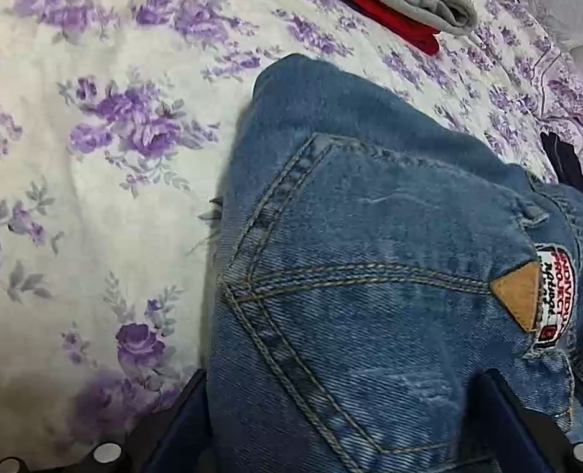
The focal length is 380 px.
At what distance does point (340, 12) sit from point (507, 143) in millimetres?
267

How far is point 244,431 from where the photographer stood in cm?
8.5

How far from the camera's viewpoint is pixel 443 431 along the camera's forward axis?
82mm

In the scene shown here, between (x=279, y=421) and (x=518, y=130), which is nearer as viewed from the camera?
(x=279, y=421)

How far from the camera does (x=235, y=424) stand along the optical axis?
8.7cm

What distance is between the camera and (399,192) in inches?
4.38

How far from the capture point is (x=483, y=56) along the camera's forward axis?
533mm

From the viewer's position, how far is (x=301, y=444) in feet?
0.256

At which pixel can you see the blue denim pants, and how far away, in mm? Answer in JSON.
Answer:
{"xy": [381, 305], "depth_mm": 91}

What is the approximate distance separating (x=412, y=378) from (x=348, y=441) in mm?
22

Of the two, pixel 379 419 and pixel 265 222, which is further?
pixel 265 222

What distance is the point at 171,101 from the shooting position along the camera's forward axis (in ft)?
0.491

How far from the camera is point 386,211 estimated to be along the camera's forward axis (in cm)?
10.5

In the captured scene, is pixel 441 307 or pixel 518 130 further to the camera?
pixel 518 130

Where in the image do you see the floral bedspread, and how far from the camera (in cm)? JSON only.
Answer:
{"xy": [38, 150], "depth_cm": 9.8}

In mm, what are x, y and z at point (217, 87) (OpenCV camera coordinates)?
(-36, -70, 170)

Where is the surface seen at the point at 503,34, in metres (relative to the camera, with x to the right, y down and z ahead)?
(0.396, -0.418, 0.600)

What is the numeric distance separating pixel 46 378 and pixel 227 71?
158mm

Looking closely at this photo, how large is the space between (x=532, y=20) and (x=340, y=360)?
33.55 inches
